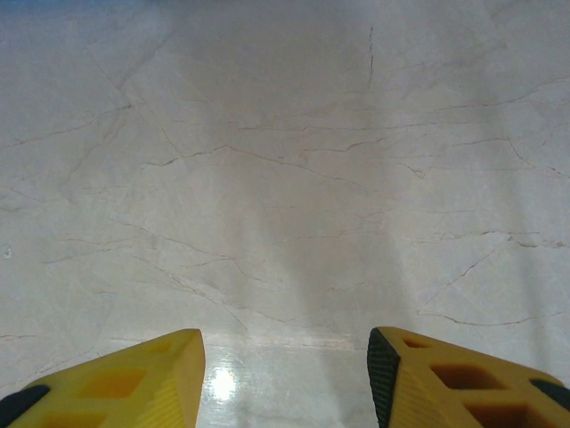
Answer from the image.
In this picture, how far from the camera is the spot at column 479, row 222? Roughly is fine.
roughly 25 cm
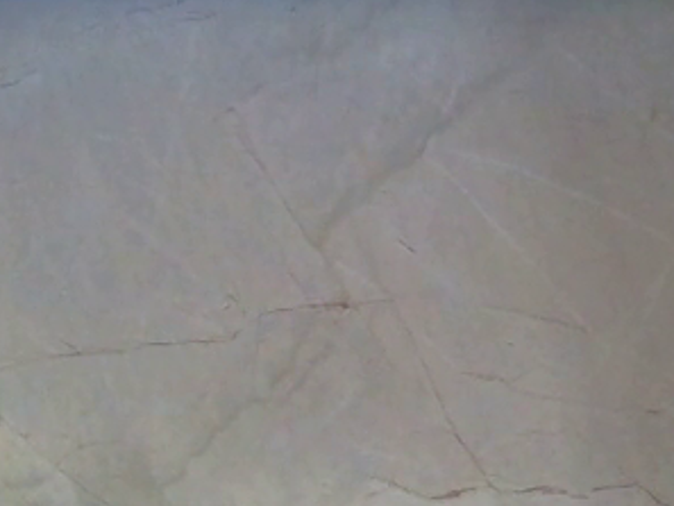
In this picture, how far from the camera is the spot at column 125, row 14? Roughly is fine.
roughly 25 cm
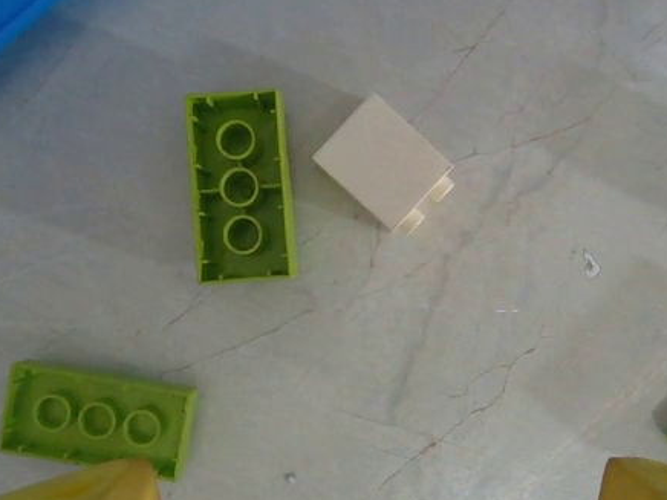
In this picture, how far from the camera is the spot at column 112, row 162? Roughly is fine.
roughly 23 cm
